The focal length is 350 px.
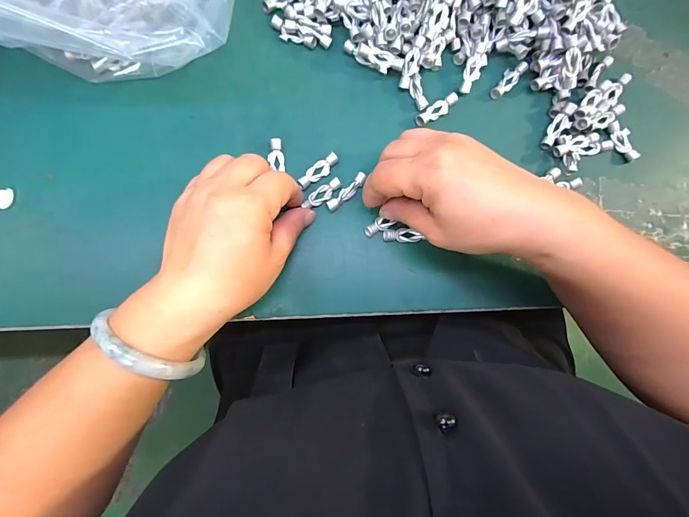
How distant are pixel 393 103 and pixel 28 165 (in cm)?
27.8

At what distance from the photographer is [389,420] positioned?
17.2 cm

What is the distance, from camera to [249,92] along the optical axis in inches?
10.95

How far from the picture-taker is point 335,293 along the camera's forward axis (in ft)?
0.891

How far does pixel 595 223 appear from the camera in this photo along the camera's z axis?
8.18 inches

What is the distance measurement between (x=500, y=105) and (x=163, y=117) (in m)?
0.270

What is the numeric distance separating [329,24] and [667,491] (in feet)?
1.124

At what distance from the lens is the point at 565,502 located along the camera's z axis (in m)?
0.138

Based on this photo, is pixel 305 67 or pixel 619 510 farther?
pixel 305 67

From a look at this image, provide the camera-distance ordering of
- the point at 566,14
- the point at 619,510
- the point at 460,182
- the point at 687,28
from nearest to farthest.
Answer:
the point at 619,510
the point at 460,182
the point at 566,14
the point at 687,28

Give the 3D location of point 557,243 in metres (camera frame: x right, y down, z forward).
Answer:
(0.119, -0.008, 0.198)

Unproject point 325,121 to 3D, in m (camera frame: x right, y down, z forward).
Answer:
(-0.015, -0.109, 0.284)

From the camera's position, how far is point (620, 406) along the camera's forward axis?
0.600 ft

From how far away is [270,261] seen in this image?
0.220 meters

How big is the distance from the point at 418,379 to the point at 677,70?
353mm

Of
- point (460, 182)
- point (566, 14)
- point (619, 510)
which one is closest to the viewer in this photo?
point (619, 510)

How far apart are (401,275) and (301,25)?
0.209 meters

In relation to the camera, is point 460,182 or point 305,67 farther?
point 305,67

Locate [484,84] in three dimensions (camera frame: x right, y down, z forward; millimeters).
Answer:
(116, -144, 294)

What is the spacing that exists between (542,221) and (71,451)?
288 millimetres

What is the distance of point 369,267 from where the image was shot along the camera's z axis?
274 millimetres

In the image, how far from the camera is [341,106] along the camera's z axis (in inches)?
11.25

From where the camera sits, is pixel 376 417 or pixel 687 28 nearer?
pixel 376 417
